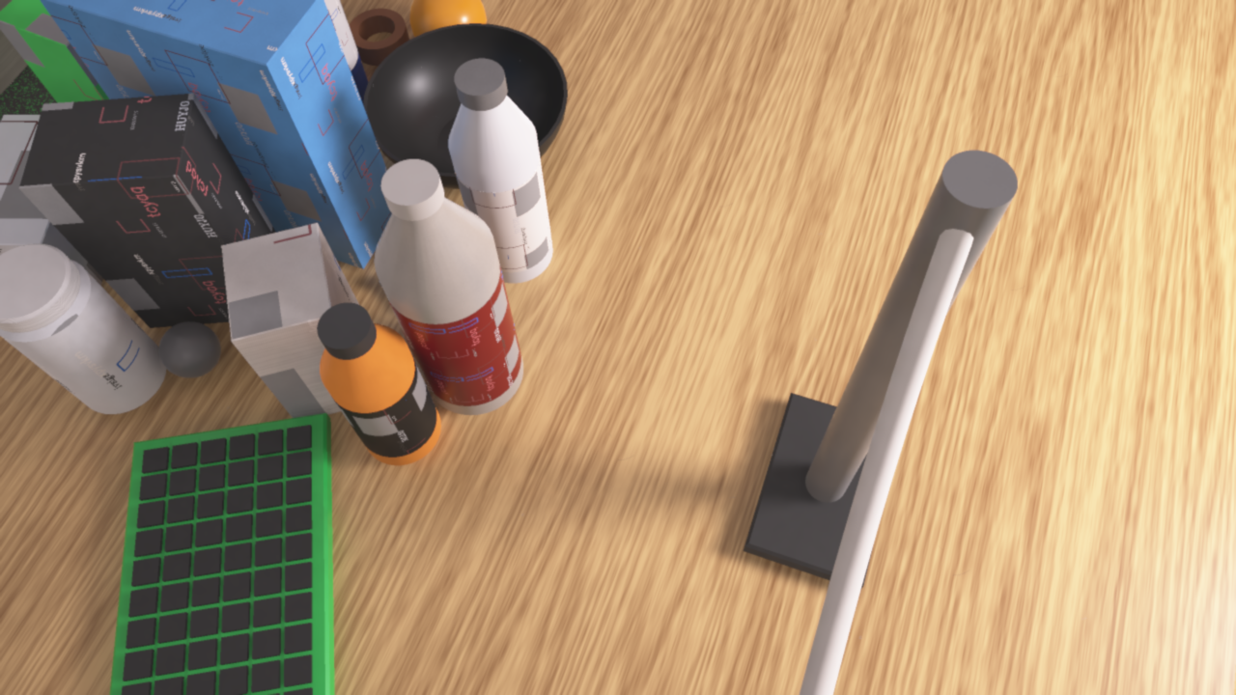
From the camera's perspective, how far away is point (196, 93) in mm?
577

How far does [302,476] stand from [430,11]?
395mm

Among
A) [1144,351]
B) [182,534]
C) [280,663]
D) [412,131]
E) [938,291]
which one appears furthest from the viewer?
[412,131]

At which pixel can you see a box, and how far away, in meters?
(145, 200), 0.557 meters

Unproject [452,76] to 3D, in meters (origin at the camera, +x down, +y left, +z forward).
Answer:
(-0.226, 0.138, 0.773)

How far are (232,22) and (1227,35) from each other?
31.64 inches

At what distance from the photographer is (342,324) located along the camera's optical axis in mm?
515

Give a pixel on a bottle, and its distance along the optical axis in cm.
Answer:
(377, 385), 53.7 cm

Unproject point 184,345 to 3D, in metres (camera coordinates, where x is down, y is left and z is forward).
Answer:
(-0.002, 0.296, 0.633)

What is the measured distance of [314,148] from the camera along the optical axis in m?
0.592

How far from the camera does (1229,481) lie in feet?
2.007

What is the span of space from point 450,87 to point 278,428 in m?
0.322

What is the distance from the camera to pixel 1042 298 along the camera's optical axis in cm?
68.1

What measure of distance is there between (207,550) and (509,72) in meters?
0.436

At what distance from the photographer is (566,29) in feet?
2.704

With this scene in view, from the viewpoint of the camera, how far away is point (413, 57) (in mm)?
753

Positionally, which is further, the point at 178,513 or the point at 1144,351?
the point at 1144,351

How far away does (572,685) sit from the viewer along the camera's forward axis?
55.9cm

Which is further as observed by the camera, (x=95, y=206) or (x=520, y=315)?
(x=520, y=315)
